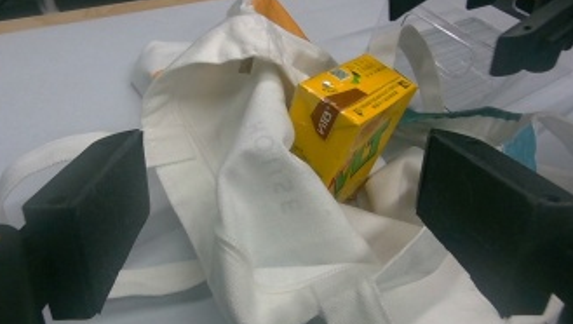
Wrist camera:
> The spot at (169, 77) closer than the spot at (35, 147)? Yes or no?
Yes
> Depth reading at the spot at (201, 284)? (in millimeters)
228 millimetres
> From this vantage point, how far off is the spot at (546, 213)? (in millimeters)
71 millimetres
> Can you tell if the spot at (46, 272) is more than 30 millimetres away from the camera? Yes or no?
Yes
